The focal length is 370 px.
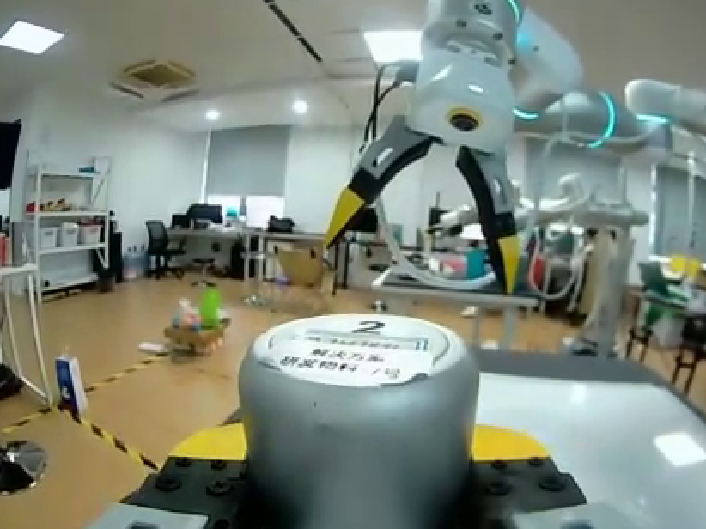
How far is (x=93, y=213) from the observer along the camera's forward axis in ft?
12.13

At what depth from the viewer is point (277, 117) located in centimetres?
500.0

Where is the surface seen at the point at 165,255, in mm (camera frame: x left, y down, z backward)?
(2835, -151, -4998)

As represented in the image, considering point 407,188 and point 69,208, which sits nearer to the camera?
point 69,208

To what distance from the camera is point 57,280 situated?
3.31 m

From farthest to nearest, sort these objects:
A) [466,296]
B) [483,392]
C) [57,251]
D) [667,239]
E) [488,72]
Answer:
[667,239] → [57,251] → [466,296] → [483,392] → [488,72]

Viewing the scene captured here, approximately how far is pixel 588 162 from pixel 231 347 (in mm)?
4802

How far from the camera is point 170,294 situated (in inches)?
154.77

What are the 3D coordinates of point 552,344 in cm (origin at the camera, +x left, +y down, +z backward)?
(-185.5, 74.4, -297.8)

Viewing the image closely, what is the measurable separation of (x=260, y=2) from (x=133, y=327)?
111.71 inches

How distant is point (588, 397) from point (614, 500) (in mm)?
248

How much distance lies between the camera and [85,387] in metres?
1.61

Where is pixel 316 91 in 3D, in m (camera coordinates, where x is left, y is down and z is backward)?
(0.448, -2.085, -4.036)

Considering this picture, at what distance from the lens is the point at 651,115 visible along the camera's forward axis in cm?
45.4

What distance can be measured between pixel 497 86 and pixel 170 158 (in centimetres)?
584.7

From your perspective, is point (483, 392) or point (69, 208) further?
point (69, 208)

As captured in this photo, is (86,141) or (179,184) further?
(179,184)

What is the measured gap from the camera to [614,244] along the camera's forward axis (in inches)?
71.13

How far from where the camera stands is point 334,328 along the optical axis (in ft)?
0.29

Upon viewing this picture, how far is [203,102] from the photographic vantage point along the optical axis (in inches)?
169.24

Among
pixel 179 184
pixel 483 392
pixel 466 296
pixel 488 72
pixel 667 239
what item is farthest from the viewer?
pixel 179 184

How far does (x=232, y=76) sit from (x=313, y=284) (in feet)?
8.42

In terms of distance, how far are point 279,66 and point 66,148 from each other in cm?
283.6
